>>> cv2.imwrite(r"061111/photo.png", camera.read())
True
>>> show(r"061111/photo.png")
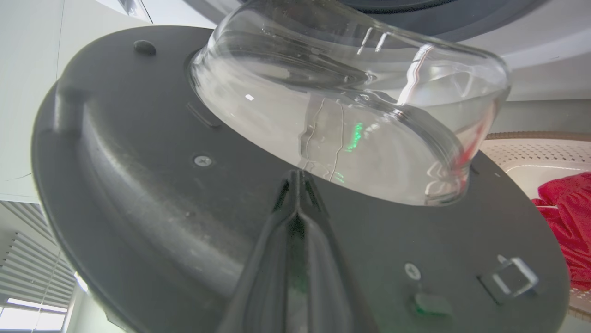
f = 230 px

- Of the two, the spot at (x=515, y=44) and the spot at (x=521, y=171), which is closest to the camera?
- the spot at (x=515, y=44)
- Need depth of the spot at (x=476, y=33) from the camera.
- 10.6 inches
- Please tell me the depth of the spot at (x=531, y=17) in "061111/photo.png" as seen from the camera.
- 9.0 inches
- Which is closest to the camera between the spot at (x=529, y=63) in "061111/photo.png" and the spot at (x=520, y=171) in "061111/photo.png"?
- the spot at (x=529, y=63) in "061111/photo.png"
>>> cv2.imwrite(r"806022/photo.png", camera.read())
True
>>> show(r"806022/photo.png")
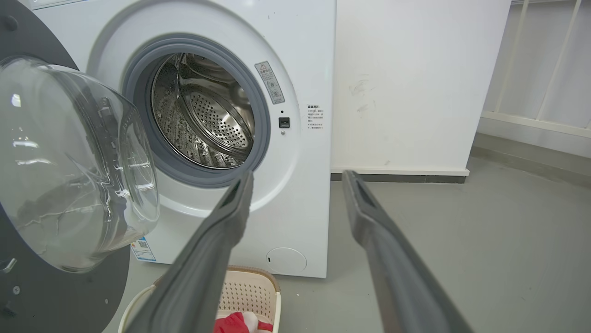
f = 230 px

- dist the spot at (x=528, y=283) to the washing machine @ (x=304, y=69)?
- 34.1 inches
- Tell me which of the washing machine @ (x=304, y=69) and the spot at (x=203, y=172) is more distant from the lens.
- the spot at (x=203, y=172)
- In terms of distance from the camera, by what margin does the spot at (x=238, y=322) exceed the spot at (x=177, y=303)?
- 17.4 inches
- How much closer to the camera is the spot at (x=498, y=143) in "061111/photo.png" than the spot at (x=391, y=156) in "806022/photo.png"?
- 25.8 inches
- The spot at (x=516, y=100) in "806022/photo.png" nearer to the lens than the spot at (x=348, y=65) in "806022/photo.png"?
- no
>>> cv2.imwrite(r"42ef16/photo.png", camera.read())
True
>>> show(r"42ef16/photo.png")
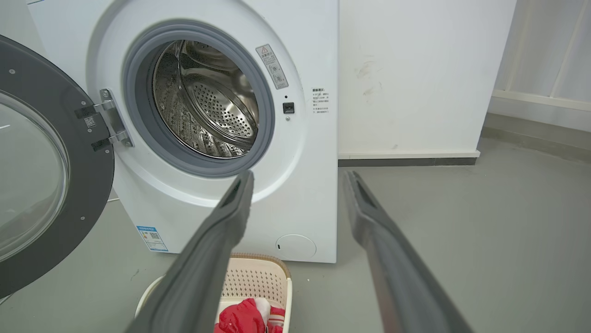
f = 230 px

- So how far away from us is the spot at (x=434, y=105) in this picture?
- 37.6 inches
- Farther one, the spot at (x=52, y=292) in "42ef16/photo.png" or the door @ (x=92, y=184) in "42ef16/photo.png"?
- the spot at (x=52, y=292) in "42ef16/photo.png"
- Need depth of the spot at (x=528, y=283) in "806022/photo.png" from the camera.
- 24.7 inches
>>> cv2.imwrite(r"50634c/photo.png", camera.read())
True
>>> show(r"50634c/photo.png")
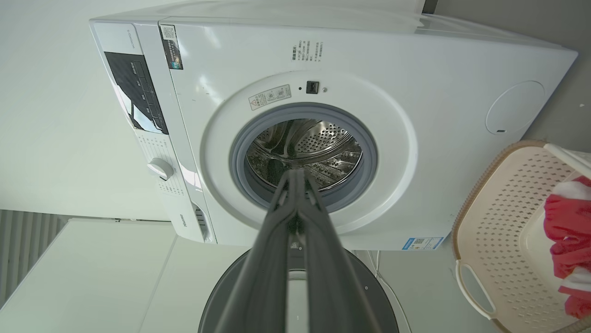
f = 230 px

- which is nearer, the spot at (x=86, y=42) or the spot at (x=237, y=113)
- the spot at (x=237, y=113)
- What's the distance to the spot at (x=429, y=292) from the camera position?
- 32.5 inches
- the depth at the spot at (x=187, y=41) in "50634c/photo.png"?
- 13.9 inches
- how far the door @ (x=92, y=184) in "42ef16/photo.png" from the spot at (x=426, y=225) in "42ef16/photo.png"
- 37.9 inches
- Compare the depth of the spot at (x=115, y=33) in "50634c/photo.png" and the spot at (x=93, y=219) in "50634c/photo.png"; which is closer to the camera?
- the spot at (x=115, y=33) in "50634c/photo.png"
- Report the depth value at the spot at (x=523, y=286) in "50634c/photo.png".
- 16.9 inches
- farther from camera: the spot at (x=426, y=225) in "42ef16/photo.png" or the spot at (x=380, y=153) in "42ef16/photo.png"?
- the spot at (x=380, y=153) in "42ef16/photo.png"
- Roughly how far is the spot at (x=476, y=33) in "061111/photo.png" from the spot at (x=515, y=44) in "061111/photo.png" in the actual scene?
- 2.3 inches
